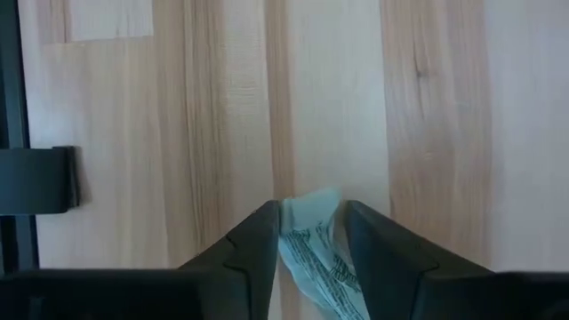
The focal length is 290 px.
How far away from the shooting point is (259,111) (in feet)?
0.367

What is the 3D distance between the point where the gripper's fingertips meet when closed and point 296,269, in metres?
0.024

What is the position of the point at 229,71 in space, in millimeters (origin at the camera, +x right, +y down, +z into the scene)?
(-22, -35, 112)

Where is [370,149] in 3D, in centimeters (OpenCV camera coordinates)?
(3.2, -0.5, 11.1)

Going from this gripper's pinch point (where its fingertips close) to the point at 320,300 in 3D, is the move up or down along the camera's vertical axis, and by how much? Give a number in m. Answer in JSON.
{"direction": "down", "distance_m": 0.035}

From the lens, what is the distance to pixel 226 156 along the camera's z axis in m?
0.113

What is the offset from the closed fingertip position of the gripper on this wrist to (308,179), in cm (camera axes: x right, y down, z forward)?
(-0.2, -1.2, 0.3)

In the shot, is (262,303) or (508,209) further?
(508,209)

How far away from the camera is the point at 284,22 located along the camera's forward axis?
0.361 feet

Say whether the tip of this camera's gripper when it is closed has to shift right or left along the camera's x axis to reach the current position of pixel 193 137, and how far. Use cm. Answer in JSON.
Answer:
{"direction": "left", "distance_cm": 4.7}

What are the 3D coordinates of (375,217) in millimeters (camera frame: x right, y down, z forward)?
(28, 17, 90)

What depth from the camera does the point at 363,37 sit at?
109 mm

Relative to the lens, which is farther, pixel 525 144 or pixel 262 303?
pixel 525 144

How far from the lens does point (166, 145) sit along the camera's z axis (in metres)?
0.114

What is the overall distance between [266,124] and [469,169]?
0.261 ft

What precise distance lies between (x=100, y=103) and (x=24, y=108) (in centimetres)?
3.2

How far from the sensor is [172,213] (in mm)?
115

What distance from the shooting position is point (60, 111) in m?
0.115

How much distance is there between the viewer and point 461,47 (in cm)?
10.8

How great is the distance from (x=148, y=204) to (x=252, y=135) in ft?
0.165

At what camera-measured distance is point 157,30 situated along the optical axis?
0.112m

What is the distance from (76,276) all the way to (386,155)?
0.329 feet

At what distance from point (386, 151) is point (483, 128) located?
0.037m

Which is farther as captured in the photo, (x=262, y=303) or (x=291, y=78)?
(x=291, y=78)

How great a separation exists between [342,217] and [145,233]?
0.258 ft
